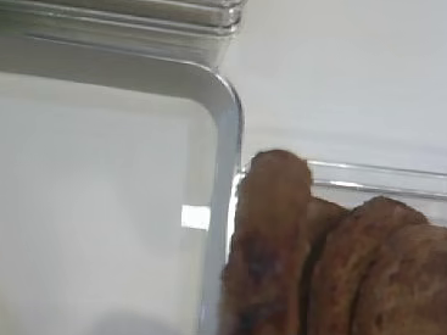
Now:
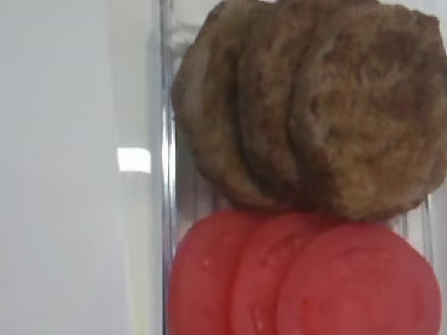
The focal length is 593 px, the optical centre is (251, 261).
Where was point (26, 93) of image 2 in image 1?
[91, 239]
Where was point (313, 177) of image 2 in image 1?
out of view
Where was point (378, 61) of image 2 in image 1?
[426, 276]
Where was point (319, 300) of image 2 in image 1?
out of view
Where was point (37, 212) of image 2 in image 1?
out of view
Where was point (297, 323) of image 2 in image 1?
out of view
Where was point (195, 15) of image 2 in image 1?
hidden
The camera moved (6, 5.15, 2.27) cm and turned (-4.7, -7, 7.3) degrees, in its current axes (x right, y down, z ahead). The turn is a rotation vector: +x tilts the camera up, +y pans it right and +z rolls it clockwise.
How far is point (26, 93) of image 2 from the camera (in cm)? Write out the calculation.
Match in image 1: (91, 239)
Lens distortion: small
Without the rotation = (91, 239) rotated by (4.7, 7, -7.3) degrees = (161, 207)
Shift in x = 161 - 26 = 135 px
Pixels from centre = 161 - 251 = -90 px
Depth = (focal length * move right - pixels from centre * move ahead) / shift = (593 * 6 - (-90) * 2.27) / 135 = (3558 - (-204.3)) / 135 = 3762.3 / 135 = 27.9 cm
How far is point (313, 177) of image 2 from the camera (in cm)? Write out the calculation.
Match in image 1: out of view, so can't triangulate
Depth ≈ 22.4 cm
